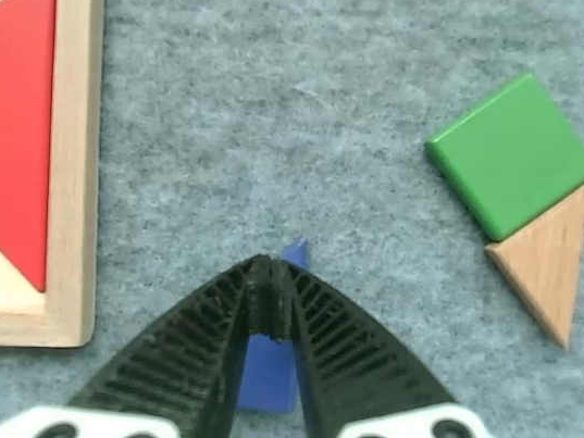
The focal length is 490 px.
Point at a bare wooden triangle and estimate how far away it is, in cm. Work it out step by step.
Position in the image: (537, 259)
Opposite edges: (487, 251), (580, 264)
Size in pixels = √((580 - 487)² + (264 - 251)²) = 94 px
Physical size ≈ 2.5 cm
Distance from the camera = focal length × physical size / size in pixels = 490 × 2.5 / 94 = 13.0 cm
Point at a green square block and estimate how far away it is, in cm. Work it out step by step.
Position in the image: (513, 158)
Opposite edges: (459, 196), (565, 119)
Size in pixels = √((565 - 459)² + (196 - 119)²) = 131 px
Physical size ≈ 3.6 cm
Distance from the camera = focal length × physical size / size in pixels = 490 × 3.6 / 131 = 13.5 cm
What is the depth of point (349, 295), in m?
0.144
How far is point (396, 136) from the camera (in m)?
0.144
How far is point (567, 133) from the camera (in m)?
0.137
